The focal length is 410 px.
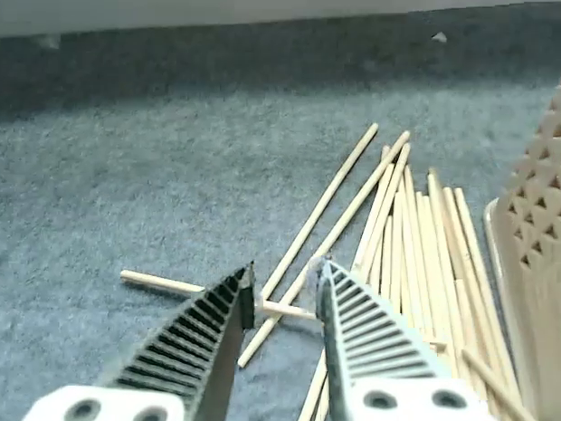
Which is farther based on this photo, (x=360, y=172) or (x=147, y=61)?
(x=147, y=61)

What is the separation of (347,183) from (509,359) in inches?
5.47

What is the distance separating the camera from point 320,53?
361mm

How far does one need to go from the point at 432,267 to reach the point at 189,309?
0.176 meters

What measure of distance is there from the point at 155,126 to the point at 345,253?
7.48 inches

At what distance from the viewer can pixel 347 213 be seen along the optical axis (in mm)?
266

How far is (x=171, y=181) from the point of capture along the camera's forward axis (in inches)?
11.84

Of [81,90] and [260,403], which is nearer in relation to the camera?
[260,403]

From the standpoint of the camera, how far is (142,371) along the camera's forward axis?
0.280 ft

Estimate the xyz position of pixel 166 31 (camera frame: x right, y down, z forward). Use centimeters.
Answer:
(-11.4, -17.8, 40.7)

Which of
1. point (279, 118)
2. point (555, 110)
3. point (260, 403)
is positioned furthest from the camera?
point (279, 118)

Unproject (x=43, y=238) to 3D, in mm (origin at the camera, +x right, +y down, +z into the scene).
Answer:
(-165, 20, 286)

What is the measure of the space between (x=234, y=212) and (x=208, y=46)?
0.627 ft

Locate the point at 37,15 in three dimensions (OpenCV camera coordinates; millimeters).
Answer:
(-245, -196, 411)

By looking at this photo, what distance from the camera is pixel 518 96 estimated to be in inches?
12.18

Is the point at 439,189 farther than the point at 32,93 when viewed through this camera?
No

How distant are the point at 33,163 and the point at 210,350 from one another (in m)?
0.302

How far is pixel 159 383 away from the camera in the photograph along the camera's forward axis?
82mm

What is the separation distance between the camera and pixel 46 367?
9.30 inches

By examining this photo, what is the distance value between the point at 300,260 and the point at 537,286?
0.125m

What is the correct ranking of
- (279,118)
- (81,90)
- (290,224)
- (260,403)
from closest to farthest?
(260,403), (290,224), (279,118), (81,90)

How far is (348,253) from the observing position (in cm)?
25.3

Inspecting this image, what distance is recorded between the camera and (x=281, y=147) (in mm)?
307
